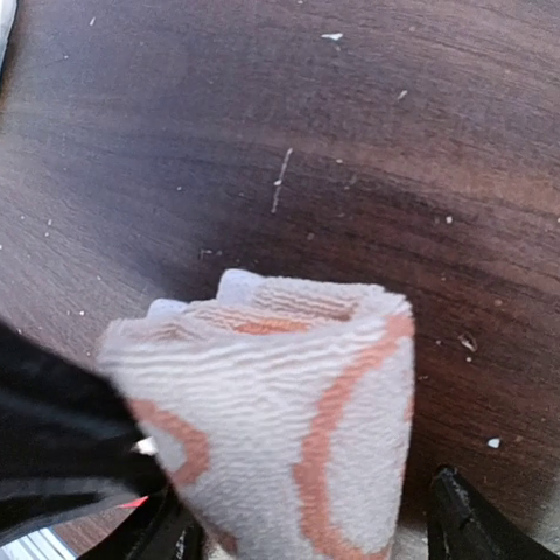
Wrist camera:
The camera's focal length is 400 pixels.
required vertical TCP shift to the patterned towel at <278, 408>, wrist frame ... 4.8 centimeters up
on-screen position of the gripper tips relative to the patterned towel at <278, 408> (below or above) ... below
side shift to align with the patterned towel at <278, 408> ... 0.6 centimeters left
